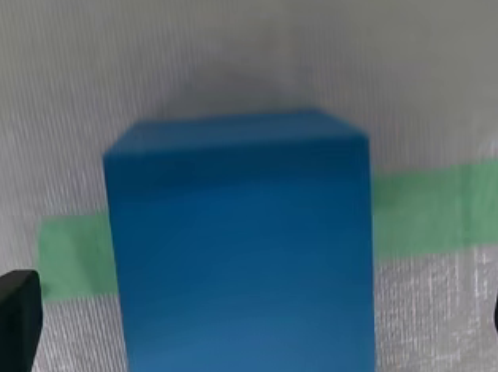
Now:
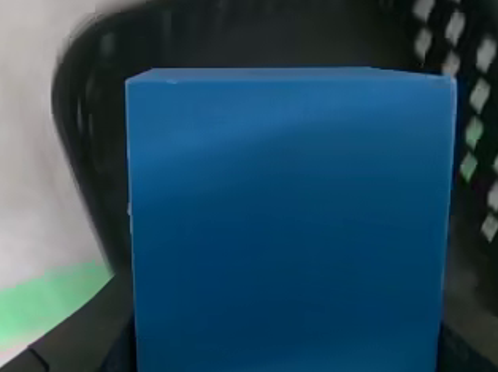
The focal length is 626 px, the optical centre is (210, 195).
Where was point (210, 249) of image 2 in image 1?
moved
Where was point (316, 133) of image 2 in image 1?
moved
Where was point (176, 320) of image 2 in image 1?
moved
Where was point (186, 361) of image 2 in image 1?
moved
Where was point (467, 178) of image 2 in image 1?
out of view
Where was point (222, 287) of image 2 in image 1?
moved
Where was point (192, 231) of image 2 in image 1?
moved
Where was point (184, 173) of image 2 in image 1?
moved
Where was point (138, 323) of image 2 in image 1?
on the gripper
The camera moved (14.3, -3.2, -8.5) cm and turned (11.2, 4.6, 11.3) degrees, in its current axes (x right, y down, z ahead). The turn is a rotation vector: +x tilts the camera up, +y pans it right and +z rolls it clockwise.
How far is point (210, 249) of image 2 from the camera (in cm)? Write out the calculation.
In image 1: it moved, so can't triangulate
Depth by eye ≈ 7.9 cm
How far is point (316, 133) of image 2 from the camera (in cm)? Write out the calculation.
In image 1: it moved, so can't triangulate
Depth by eye ≈ 7.5 cm
